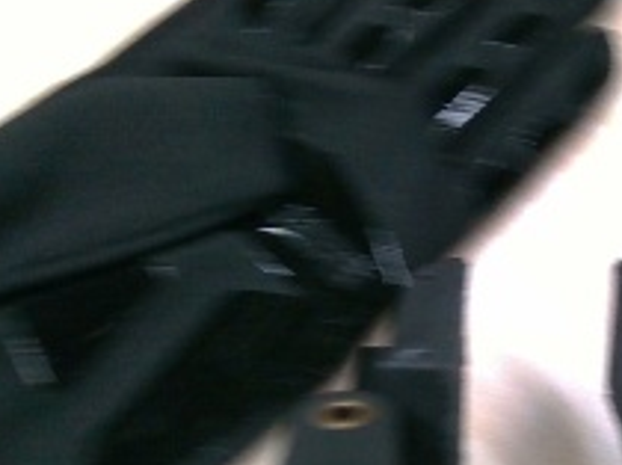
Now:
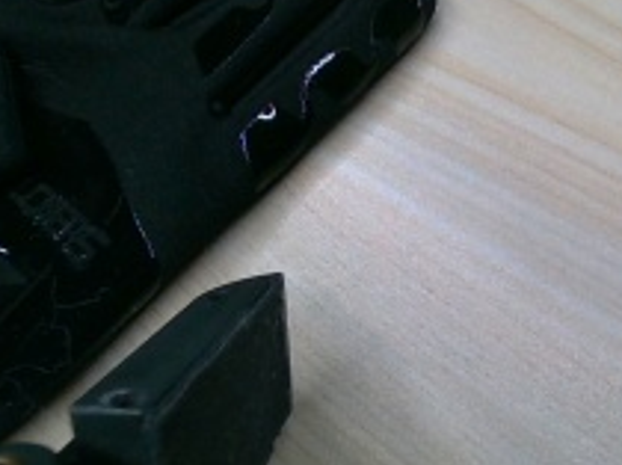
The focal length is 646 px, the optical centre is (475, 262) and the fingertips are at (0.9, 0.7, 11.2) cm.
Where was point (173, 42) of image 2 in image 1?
[403, 91]
